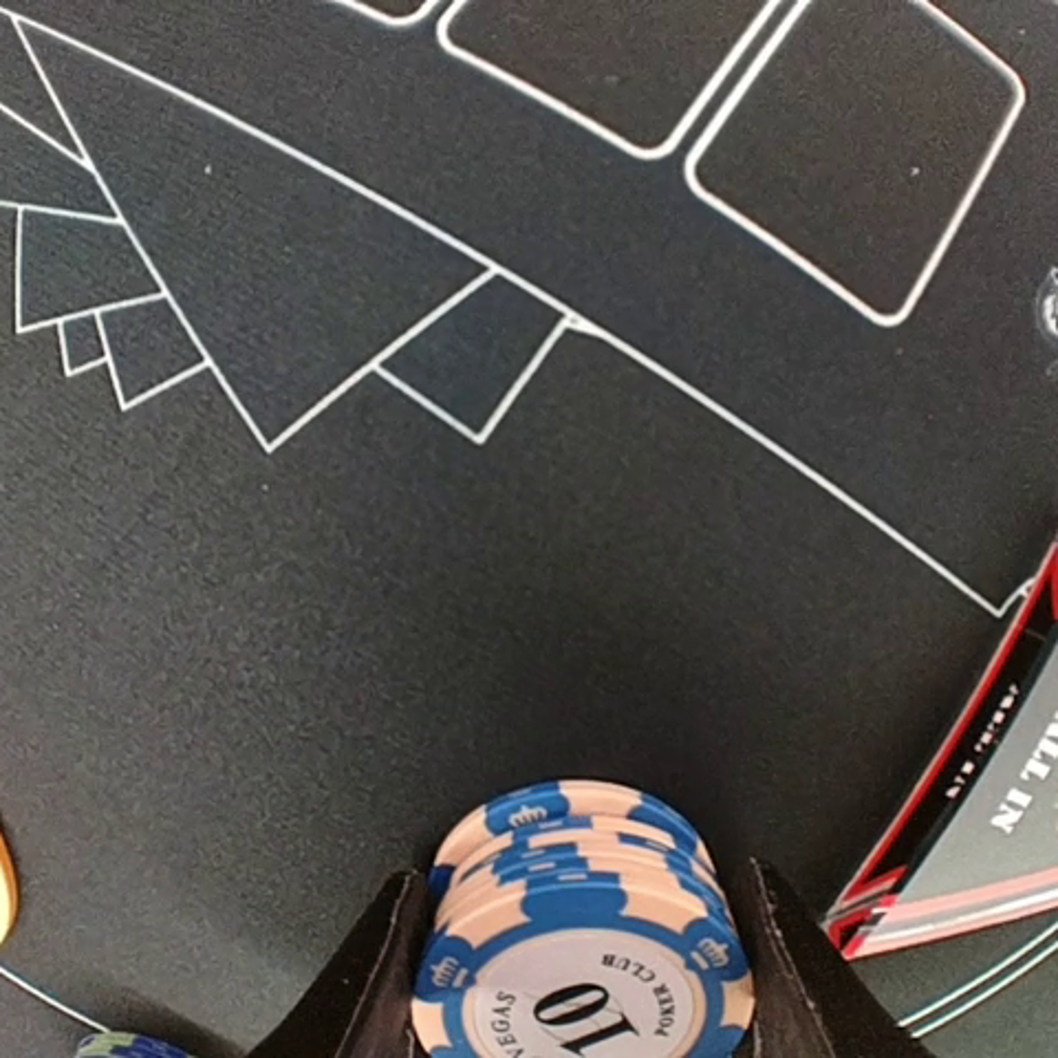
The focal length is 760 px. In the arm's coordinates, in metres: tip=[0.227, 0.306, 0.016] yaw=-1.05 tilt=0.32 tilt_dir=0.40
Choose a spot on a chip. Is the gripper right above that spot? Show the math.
Chip: at (618, 964)
Where the gripper would land: (581, 908)
Gap right in the image ≈ 0.003 m
Gap up in the image ≈ 0.007 m (as if seen from straight overhead; perspective puts the point's pixel below the landing spot)
Image right, in the arm's axes = (cos(yaw), sin(yaw)) = (cos(-1.05), sin(-1.05)) = (0.498, -0.867)
Image up, in the arm's axes = (-sin(yaw), cos(yaw)) = (0.867, 0.498)
Move = gap right * image right + gap up * image up = 0.003 * (0.498, -0.867) + 0.007 * (0.867, 0.498) = (0.008, 0.001) m
Target = tip + move = (0.227, 0.306) + (0.008, 0.001) = (0.235, 0.307) m
Distance to move = sqrt(0.008^2 + 0.001^2) = 0.008 m
Lined up (within 0.02 m)? 0.008 < 0.02, so yes
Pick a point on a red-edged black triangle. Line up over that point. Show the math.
Red-edged black triangle: at (1043, 803)
Where the gripper would land: (581, 908)
Gap right in the image ≈ 0.066 m
Gap up in the image ≈ 0.012 m
Image right, in the arm's axes = (cos(yaw), sin(yaw)) = (cos(-1.05), sin(-1.05)) = (0.498, -0.867)
Image up, in the arm's axes = (-sin(yaw), cos(yaw)) = (0.867, 0.498)
Move = gap right * image right + gap up * image up = 0.066 * (0.498, -0.867) + 0.012 * (0.867, 0.498) = (0.043, -0.051) m
Target = tip + move = (0.227, 0.306) + (0.043, -0.051) = (0.270, 0.255) m
Distance to move = sqrt(0.043^2 + (-0.051)^2) = 0.067 m
Lined up before the move (within 0.02 m)? 0.067 >= 0.02, so no
